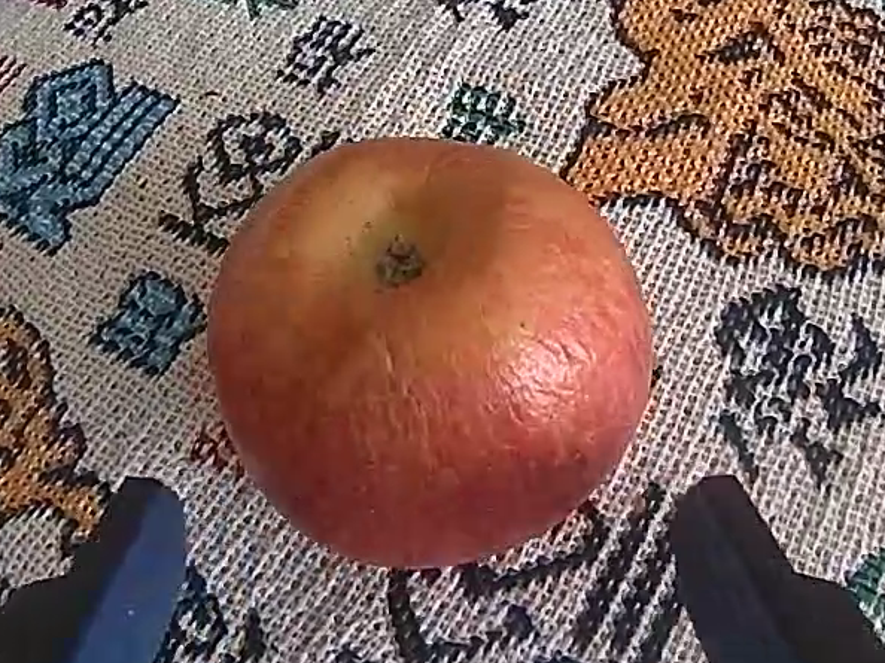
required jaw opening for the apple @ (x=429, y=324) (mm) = 61
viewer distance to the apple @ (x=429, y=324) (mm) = 114
